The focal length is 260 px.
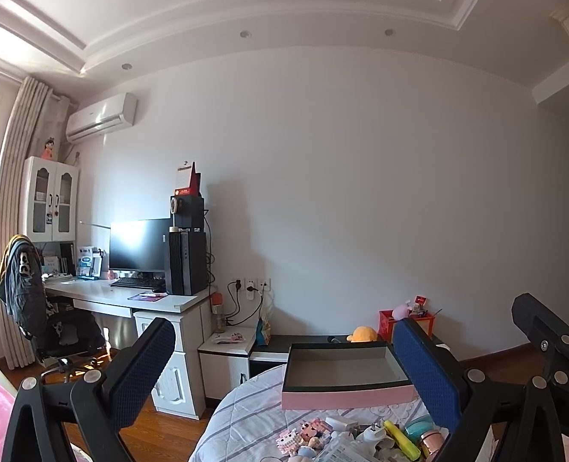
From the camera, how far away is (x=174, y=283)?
1.406 meters

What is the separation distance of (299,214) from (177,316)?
98.1cm

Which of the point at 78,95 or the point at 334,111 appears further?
the point at 78,95

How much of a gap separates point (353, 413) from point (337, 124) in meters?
1.740

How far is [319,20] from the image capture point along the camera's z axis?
4.752 feet

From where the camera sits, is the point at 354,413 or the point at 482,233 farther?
the point at 482,233

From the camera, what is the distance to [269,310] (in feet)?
5.561

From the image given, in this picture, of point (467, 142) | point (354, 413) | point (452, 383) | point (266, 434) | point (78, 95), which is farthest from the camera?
point (78, 95)

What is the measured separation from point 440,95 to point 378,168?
93.6 centimetres

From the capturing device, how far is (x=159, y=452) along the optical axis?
2.780 feet

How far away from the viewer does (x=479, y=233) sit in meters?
1.602

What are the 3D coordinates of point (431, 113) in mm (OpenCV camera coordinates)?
(1148, -931, 1677)

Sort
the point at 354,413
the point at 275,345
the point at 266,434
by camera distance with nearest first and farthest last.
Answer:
the point at 266,434, the point at 354,413, the point at 275,345

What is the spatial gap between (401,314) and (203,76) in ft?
7.603

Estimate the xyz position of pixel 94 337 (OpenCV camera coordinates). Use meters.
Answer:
(-1.340, 0.734, 1.380)

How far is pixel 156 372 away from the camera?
8.4cm

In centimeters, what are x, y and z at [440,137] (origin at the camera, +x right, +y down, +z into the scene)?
(118.6, -72.3, 166.4)

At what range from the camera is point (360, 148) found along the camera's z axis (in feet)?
5.617

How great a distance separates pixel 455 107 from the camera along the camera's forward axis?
1659 millimetres

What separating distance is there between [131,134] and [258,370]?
2069mm

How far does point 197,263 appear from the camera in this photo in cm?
152.1

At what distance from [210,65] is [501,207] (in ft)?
8.753

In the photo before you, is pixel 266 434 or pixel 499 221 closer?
pixel 266 434
